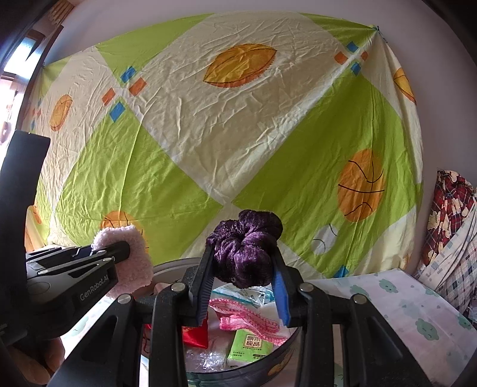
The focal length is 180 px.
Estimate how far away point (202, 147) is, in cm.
32.1
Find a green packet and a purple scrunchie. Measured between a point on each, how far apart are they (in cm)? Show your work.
Green packet: at (247, 348), depth ≈ 16.6 cm
Purple scrunchie: at (244, 243), depth ≈ 11.2 cm
Gap in the image plane ≈ 14.5 cm
Depth gap = 16.6 − 11.2 = 5.4 cm
Total distance = √(gap in the image plane² + depth gap²) = √(14.5² + 5.4²) = 15.5 cm
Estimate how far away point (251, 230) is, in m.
0.121
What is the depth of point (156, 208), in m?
0.343
